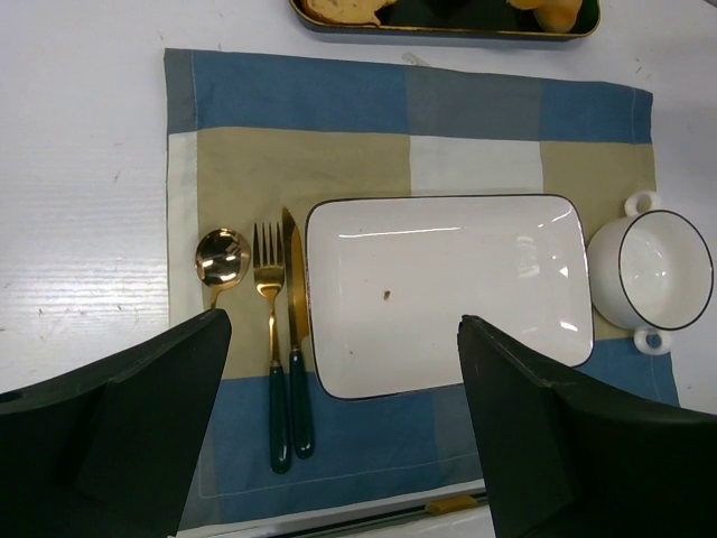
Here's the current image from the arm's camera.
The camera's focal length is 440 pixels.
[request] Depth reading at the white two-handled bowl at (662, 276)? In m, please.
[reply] 0.428
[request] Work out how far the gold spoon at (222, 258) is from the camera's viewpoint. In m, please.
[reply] 0.328
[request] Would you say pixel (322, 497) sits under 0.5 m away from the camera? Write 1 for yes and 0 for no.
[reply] 1
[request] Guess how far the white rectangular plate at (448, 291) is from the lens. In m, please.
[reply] 0.379
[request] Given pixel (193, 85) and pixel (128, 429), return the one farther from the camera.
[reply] pixel (193, 85)
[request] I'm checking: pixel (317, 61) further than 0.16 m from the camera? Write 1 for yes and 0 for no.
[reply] 1
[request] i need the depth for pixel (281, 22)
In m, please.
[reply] 0.376
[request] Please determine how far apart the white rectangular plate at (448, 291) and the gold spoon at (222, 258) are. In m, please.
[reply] 0.188
